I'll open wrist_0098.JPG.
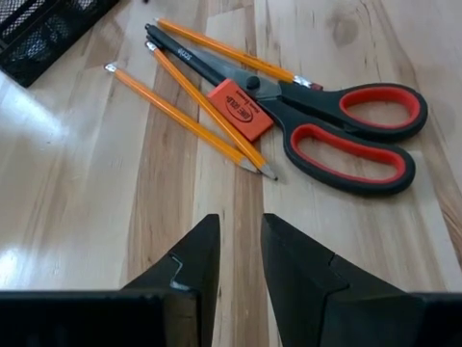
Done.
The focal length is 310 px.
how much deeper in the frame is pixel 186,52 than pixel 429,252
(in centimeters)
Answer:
approximately 10.8 centimeters
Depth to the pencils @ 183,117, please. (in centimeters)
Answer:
approximately 22.7 centimeters
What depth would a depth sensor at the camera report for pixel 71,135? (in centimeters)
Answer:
approximately 25.9 centimeters
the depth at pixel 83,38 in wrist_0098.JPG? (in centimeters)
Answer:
approximately 33.1 centimeters
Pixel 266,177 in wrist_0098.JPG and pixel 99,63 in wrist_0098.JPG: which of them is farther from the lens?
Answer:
pixel 99,63 in wrist_0098.JPG
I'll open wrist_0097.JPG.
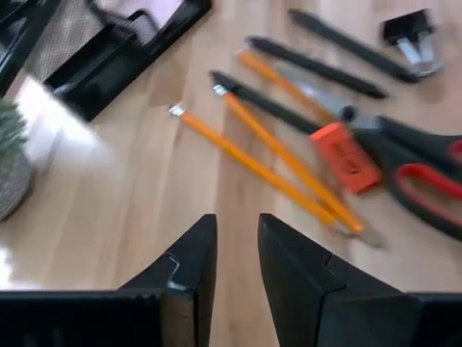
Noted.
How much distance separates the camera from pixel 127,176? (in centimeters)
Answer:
approximately 26.6 centimeters
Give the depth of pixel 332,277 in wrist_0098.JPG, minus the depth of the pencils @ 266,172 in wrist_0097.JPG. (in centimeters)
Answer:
-15.8 centimeters
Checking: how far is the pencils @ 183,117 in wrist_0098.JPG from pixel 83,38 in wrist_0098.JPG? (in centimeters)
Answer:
approximately 19.5 centimeters
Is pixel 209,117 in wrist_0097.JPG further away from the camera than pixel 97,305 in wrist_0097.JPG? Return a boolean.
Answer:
true
